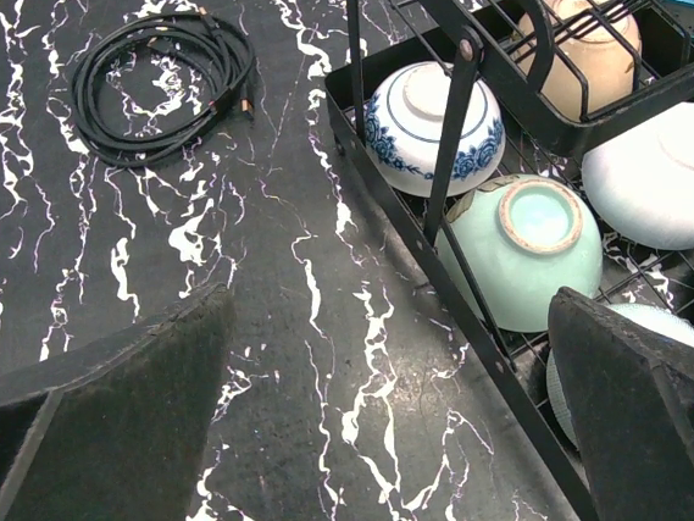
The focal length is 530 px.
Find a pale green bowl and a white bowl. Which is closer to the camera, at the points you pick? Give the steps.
Pale green bowl: pixel (521, 221), depth: about 33.7 cm
White bowl: pixel (406, 105), depth: about 38.3 cm
Depths: 33.7 < 38.3
Closer: pale green bowl
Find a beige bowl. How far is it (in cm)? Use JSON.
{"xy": [600, 57], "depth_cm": 40.0}
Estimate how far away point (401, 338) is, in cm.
38.9
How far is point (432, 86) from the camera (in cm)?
38.7
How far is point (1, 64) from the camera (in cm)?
49.4
